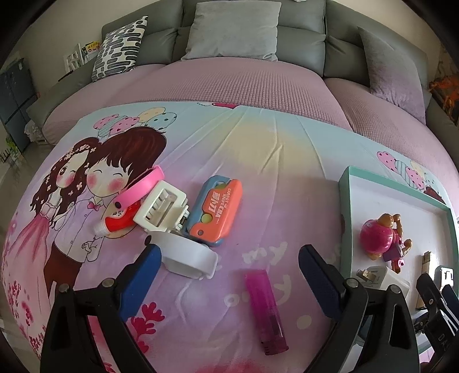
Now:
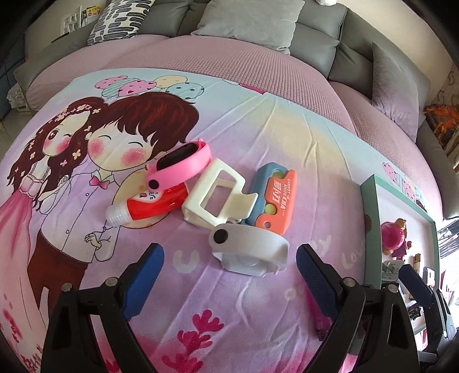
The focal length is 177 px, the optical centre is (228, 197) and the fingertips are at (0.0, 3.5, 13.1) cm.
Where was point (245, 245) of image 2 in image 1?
[168, 251]
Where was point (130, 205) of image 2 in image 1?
[106, 221]
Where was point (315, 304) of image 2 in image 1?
[260, 313]
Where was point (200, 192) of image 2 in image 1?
[145, 208]
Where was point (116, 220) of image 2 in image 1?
[100, 233]
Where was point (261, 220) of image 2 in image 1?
[195, 228]
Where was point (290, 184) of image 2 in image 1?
[230, 193]
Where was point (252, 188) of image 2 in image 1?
[196, 201]
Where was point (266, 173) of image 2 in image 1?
[207, 186]
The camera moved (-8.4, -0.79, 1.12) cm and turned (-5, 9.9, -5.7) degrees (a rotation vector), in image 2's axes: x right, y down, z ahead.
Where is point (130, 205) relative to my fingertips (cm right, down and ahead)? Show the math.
In image 1: (106, 221)
Lens distortion: too large to triangulate
Depth by eye ≈ 12.5 cm
Right of the camera ≈ -7.9 cm
Down from the camera ≈ 0.6 cm
Offset = (right, down, depth) − fingertips = (-7.9, 0.6, 12.5) − (0.0, 3.5, 13.1) = (-7.9, -2.9, -0.6) cm
Is that point where the fingertips would close? no
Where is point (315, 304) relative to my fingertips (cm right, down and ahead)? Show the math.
In image 1: (260, 313)
Lens distortion: too large to triangulate
Depth by eye ≈ 12.3 cm
Right of the camera ≈ 7.8 cm
Down from the camera ≈ 9.5 cm
Offset = (right, down, depth) − fingertips = (7.8, 9.5, 12.3) − (0.0, 3.5, 13.1) = (7.8, 6.0, -0.8) cm
Is that point where the fingertips would close? no
